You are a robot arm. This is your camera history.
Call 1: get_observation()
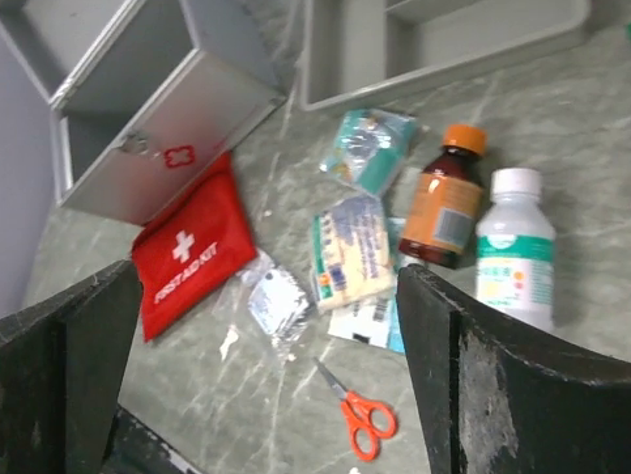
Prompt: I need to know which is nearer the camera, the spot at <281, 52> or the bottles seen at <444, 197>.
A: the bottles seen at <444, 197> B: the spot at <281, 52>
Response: A

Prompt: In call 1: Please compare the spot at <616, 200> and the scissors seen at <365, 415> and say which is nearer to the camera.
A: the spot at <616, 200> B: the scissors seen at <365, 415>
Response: A

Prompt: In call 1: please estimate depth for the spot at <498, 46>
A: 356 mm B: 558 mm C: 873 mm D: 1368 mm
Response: A

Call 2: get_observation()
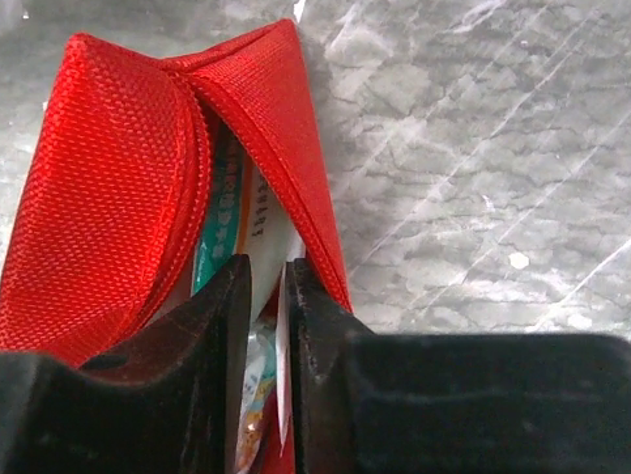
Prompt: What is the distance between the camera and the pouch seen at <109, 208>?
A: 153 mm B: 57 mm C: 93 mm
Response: C

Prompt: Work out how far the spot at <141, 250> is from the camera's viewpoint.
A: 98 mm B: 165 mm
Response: A

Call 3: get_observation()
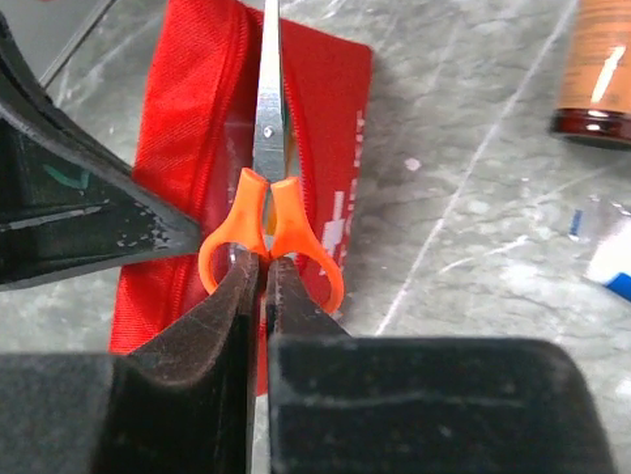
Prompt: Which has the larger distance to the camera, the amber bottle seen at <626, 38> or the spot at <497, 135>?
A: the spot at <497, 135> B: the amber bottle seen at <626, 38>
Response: A

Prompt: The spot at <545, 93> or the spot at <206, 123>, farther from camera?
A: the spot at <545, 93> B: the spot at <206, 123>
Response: A

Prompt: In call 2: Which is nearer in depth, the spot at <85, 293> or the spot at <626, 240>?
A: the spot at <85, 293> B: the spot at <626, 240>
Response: A

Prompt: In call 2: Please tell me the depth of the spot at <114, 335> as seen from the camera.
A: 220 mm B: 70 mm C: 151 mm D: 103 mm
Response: D

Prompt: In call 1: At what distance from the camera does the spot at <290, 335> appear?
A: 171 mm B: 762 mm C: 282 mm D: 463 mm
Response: D

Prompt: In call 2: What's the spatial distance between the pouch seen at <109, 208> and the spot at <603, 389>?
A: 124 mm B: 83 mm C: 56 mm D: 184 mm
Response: B

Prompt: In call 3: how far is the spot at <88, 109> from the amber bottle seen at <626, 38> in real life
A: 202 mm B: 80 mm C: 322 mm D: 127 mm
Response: C

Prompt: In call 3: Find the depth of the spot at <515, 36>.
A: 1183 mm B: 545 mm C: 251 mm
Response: C

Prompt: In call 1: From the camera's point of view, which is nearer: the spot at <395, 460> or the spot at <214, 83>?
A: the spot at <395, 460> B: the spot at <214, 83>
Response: A

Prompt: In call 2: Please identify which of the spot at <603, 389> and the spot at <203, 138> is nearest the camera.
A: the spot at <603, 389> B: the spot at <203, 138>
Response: A

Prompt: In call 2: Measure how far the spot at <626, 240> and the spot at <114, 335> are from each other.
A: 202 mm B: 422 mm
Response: A

